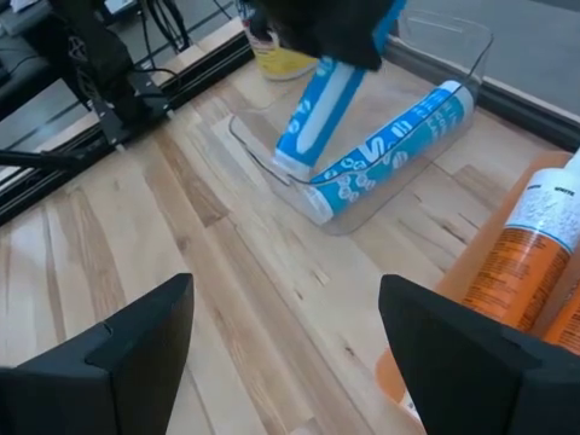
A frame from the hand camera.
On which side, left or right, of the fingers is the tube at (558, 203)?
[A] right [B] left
[A] right
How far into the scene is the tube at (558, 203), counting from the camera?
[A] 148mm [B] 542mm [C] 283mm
[C] 283mm
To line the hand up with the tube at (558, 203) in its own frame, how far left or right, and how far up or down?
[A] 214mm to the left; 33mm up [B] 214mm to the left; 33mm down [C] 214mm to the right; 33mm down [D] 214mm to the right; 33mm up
[C] 214mm to the right; 33mm down
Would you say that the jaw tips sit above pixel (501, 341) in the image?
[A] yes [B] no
[A] yes
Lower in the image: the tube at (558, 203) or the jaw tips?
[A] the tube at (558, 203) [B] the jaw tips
[B] the jaw tips
